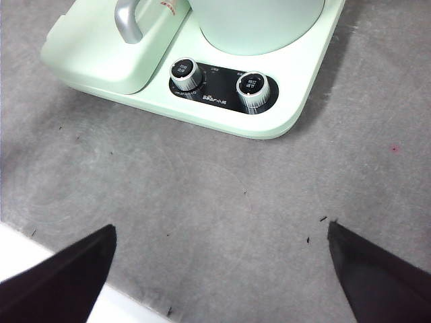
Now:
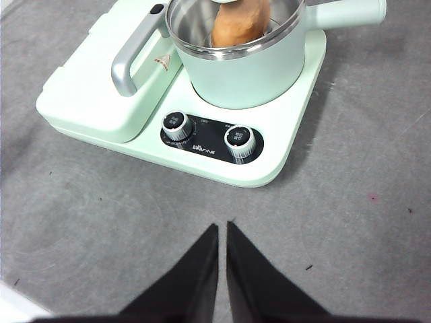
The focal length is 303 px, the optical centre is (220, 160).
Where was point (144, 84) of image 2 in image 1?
[150, 29]
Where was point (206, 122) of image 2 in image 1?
[216, 70]
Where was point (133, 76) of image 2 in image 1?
[138, 21]
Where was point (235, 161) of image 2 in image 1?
[247, 111]
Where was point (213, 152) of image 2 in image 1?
[224, 102]
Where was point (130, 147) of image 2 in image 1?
[138, 99]
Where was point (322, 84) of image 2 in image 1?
[343, 28]
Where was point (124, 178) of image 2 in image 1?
[134, 132]
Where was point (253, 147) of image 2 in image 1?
[267, 95]
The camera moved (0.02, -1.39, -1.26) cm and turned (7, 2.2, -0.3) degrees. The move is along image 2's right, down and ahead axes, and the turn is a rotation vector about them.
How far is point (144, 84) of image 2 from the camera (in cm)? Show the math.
Same point in image 1: (150, 29)
Lens distortion: small
With the camera's turn undone = (150, 29) rotated by (-7, -2.2, 0.3) degrees = (142, 70)
Disparity in y = 70 - 84 = -14 px
Pixels from centre = 70 - 160 = -90 px
Depth = (focal length · move down - pixels from centre · move ahead) / disparity = (303 · (-1.39) - (-90) · (-1.26)) / (-14) = (-421.17 - 113.4) / (-14) = -534.57 / (-14) = 38.2 cm
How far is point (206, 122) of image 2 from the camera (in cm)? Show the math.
Same point in image 1: (216, 70)
Lens distortion: small
With the camera's turn undone = (216, 70) rotated by (-7, -2.2, 0.3) degrees = (205, 109)
Disparity in y = 109 - 122 = -13 px
Pixels from centre = 109 - 160 = -51 px
Depth = (focal length · move down - pixels from centre · move ahead) / disparity = (303 · (-1.39) - (-51) · (-1.26)) / (-13) = (-421.17 - 64.26) / (-13) = -485.43 / (-13) = 37.3 cm
